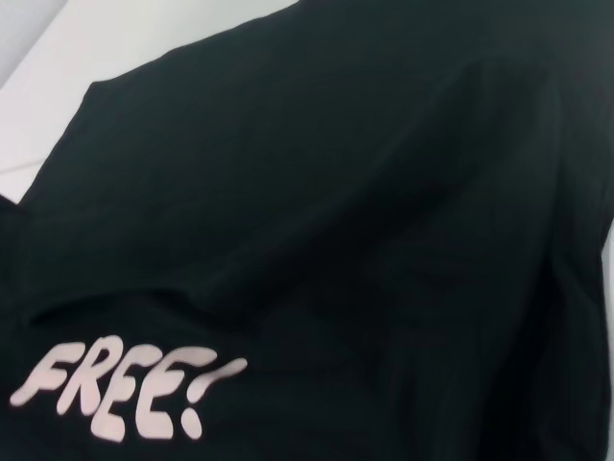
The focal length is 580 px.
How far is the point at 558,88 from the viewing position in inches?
11.84

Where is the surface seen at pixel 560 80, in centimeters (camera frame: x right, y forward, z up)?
(12.8, 30.4, 7.9)

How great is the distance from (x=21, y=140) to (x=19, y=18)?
1.174 ft

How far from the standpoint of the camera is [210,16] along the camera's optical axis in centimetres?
61.4

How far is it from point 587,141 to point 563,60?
0.203 feet

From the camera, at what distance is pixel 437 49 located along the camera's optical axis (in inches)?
14.80

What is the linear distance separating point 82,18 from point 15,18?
13.5 cm

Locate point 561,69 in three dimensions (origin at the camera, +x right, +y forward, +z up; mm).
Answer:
(131, 308, 85)

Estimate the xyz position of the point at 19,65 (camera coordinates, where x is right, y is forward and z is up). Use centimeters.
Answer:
(-44.9, 90.0, 25.6)

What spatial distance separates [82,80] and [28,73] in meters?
0.20

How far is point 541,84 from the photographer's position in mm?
307

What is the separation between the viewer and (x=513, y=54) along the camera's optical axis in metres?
0.33

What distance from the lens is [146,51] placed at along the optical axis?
0.65 m

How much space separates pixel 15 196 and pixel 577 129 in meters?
0.53

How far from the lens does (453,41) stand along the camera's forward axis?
1.219ft

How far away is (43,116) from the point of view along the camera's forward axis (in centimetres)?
69.7

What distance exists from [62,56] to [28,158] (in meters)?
0.24

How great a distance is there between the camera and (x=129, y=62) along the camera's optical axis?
2.149 feet
